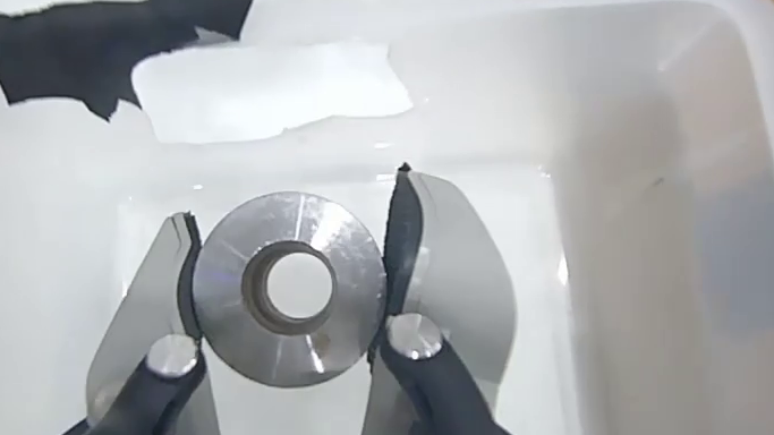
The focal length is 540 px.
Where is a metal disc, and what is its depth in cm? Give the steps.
Position in the image: (331, 333)
Edges: (290, 192), (290, 389)
Span in the image = 389 − 192 = 197 px
Physical span ≈ 3.9 cm
Depth = focal length × physical span ÷ span in the image = 540 × 3.9 ÷ 197 = 10.7 cm
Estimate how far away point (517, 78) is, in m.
0.145
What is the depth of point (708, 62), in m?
0.118
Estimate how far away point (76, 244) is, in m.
0.202
